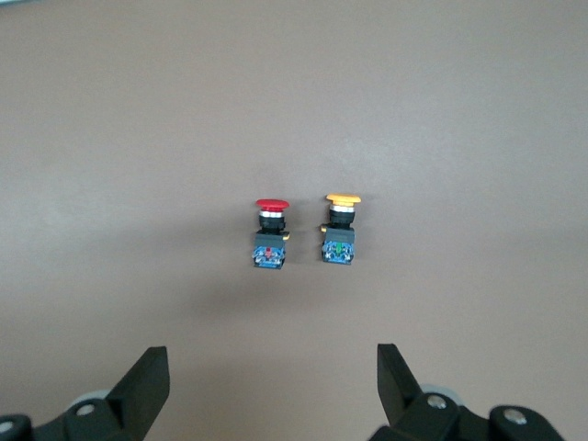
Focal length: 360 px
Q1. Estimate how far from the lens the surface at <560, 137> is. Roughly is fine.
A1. Around 398 mm

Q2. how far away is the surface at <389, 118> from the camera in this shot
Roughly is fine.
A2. Around 408 mm

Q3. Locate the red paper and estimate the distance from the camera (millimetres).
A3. Not in the image

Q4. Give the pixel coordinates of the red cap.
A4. <271, 205>

